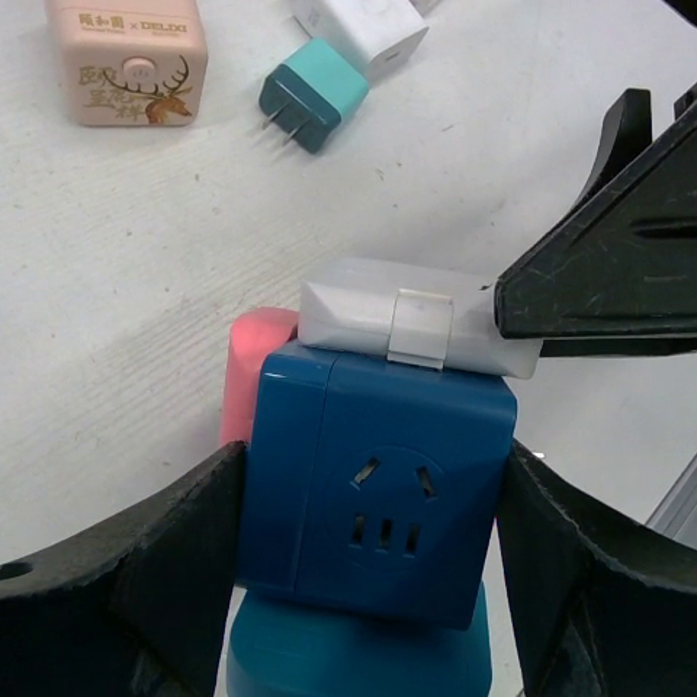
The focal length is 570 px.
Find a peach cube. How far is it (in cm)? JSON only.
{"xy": [125, 55], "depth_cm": 22.3}
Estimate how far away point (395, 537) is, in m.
0.129
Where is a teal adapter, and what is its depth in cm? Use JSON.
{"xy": [312, 93], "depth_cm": 28.6}
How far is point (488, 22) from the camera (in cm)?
39.3
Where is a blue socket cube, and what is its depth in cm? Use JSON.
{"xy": [368, 450], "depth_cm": 12.6}
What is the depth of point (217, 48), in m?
0.298
